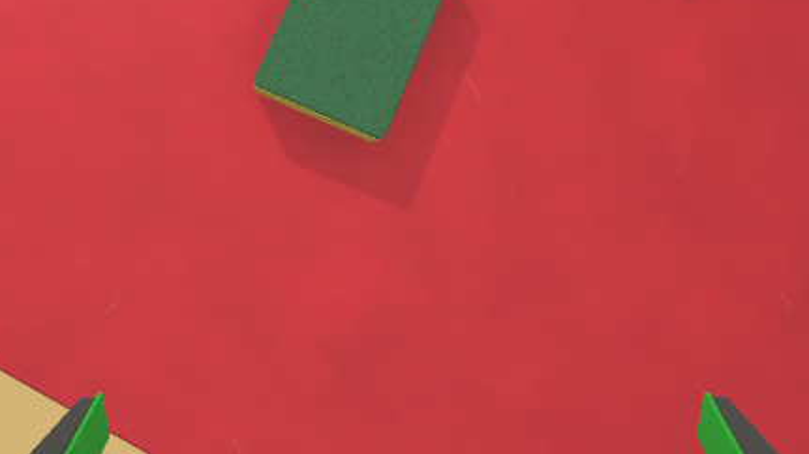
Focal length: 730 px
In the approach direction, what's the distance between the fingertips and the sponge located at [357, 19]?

0.263 m

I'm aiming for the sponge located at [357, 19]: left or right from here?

left

